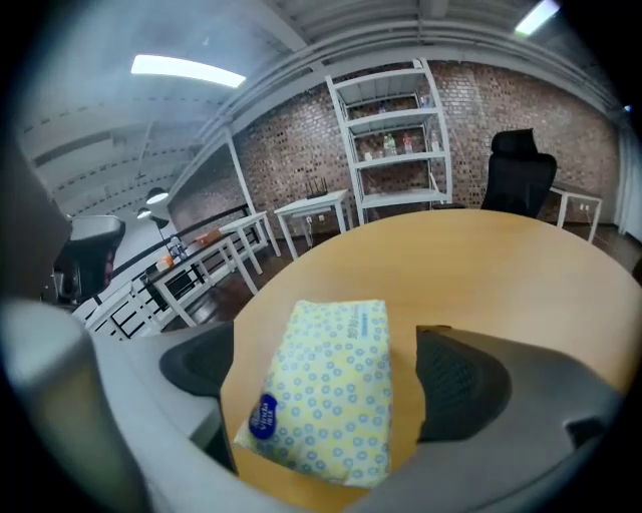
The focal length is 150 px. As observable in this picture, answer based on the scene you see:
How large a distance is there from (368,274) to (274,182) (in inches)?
105.66

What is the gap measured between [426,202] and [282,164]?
2.253 m

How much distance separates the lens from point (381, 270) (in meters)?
0.291

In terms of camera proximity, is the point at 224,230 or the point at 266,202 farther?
the point at 266,202

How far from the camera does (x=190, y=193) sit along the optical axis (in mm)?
3647

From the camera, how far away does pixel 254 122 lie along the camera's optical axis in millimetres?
1987

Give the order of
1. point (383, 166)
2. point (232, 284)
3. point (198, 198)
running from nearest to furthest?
point (383, 166) → point (232, 284) → point (198, 198)

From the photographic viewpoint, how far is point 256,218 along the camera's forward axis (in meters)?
1.954

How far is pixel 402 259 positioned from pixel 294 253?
174.0 cm

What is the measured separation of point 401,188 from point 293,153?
1.682 m

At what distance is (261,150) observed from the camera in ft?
7.285

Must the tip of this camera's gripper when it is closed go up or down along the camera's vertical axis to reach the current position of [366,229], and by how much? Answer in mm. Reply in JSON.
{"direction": "up", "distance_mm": 136}

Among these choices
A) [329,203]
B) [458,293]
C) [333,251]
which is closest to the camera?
[458,293]

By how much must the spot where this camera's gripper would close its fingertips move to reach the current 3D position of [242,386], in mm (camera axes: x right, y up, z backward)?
(-102, -126, -47)

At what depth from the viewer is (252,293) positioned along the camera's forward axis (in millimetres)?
1713

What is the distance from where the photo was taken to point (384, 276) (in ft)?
0.897

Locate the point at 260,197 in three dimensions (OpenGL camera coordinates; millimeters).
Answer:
(-1200, 1100, -2711)

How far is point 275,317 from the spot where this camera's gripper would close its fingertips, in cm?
18.3

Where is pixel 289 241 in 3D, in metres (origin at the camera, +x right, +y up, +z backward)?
(-0.417, 0.161, -1.881)

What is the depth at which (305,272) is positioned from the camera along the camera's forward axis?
36.3cm

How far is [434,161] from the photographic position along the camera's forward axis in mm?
1479

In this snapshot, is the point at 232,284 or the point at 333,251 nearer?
the point at 333,251

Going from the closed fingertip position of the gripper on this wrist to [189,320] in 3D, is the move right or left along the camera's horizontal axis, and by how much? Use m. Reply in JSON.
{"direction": "left", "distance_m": 1.081}

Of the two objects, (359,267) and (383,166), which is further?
(383,166)

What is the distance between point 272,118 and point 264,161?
735mm

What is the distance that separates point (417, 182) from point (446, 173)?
0.636 meters

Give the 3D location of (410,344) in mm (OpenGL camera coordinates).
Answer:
(106, -108, -152)
